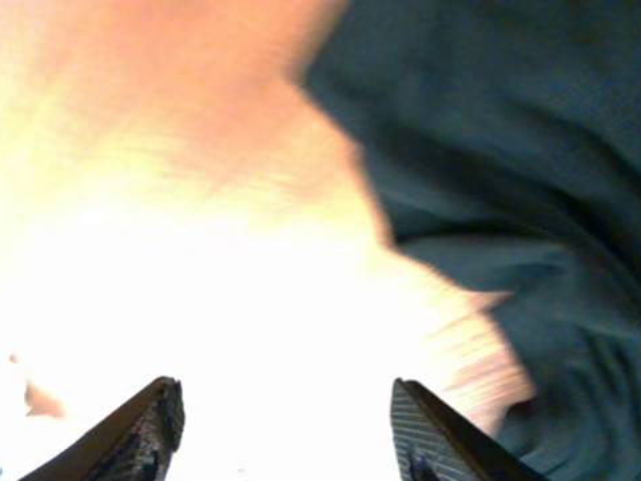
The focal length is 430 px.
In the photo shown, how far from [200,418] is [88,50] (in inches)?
13.16

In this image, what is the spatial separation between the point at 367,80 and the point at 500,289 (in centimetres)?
13.3

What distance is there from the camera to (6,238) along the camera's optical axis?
455 mm

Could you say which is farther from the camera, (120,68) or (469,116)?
(120,68)

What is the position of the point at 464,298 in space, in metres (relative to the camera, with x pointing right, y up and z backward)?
(0.073, -0.030, -0.228)

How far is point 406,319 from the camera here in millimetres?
242

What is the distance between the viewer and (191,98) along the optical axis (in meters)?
0.316

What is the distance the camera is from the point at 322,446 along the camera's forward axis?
268mm

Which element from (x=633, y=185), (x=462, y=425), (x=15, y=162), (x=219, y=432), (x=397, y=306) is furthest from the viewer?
(x=15, y=162)

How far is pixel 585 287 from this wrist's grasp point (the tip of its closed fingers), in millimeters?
159

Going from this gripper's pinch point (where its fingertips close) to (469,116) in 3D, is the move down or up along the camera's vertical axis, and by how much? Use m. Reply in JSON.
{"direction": "up", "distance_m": 0.097}

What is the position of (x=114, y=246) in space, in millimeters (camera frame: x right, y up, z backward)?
(-179, -5, -363)

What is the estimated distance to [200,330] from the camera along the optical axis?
0.315m

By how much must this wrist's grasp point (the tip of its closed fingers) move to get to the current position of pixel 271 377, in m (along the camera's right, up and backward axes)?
(-0.025, -0.056, -0.191)

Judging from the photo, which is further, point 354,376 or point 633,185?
point 354,376

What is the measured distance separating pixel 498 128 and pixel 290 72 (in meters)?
0.131

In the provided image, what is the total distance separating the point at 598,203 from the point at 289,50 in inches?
7.58

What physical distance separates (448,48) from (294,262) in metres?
0.148

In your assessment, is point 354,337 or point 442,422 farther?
point 354,337

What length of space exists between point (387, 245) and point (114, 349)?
26.4 centimetres

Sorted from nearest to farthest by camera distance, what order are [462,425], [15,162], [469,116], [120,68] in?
[462,425], [469,116], [120,68], [15,162]

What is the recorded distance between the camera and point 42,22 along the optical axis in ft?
1.152

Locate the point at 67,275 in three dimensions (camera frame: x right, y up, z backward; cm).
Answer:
(-24.4, -3.4, -39.8)

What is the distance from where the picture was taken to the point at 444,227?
0.228 meters

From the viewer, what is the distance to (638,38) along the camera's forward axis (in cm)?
19.0

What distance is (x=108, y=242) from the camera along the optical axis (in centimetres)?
36.7

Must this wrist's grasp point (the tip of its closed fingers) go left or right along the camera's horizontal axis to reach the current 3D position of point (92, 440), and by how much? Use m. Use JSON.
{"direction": "left", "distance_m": 0.026}
